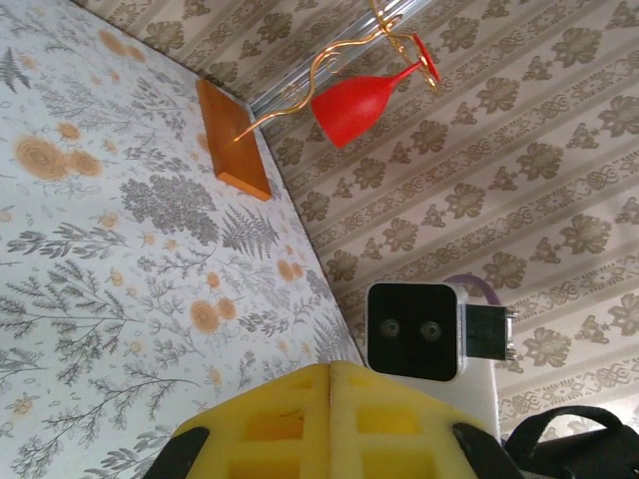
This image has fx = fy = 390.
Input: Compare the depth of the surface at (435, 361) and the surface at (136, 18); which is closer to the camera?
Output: the surface at (435, 361)
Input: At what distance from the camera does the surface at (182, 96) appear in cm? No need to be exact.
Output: around 63 centimeters
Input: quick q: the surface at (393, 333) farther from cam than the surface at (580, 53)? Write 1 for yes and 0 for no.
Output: 0
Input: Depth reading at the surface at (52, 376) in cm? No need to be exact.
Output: around 28 centimeters
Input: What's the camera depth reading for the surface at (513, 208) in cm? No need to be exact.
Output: around 67 centimeters
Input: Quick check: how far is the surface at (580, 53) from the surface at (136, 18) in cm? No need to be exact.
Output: around 71 centimeters
